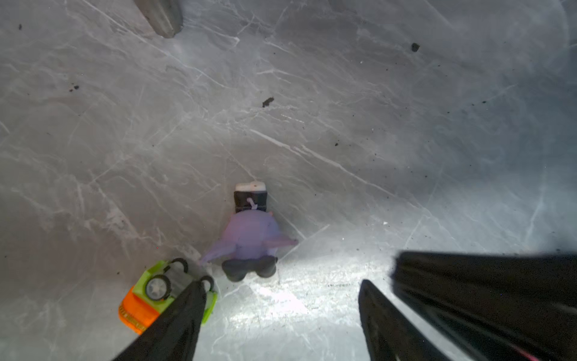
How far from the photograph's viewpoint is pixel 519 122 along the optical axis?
0.576 feet

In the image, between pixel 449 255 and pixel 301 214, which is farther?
pixel 301 214

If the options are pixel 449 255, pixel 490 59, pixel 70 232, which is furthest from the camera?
pixel 490 59

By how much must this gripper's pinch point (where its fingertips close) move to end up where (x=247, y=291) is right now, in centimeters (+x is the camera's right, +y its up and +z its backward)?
(-2.4, -2.8, -5.4)

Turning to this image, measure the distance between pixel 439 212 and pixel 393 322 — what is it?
0.136 m

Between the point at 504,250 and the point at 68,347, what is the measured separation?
0.337 meters

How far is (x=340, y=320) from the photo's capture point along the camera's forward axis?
15.4cm

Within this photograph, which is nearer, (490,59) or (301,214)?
(301,214)

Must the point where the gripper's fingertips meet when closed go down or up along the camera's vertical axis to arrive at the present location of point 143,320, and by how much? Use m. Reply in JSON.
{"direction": "down", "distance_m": 0.027}

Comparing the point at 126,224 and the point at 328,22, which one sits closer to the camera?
the point at 126,224

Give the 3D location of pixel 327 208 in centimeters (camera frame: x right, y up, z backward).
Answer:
(3.6, -2.3, -15.7)

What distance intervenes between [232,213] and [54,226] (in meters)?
0.120

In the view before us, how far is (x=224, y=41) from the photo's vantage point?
0.507 ft

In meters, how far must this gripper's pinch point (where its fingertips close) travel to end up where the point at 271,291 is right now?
0.063

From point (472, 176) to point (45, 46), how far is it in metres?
0.340

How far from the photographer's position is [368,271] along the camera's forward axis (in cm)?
15.8

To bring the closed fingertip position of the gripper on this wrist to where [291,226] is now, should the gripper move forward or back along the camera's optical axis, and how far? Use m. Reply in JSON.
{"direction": "forward", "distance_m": 0.059}

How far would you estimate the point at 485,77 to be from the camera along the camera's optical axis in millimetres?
174

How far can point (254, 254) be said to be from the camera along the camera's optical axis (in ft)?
0.370

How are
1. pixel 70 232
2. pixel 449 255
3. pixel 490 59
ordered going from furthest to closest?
pixel 490 59 > pixel 70 232 > pixel 449 255

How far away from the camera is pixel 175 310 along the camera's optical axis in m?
0.074

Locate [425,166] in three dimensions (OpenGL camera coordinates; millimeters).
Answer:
(119, 8, -166)

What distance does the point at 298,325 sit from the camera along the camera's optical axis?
0.151m

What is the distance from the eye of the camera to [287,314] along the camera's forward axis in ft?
0.494

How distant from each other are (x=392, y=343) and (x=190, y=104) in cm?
16.8

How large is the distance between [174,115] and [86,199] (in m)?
0.082

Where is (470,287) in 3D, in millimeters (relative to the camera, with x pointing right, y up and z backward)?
(57, -31, -61)
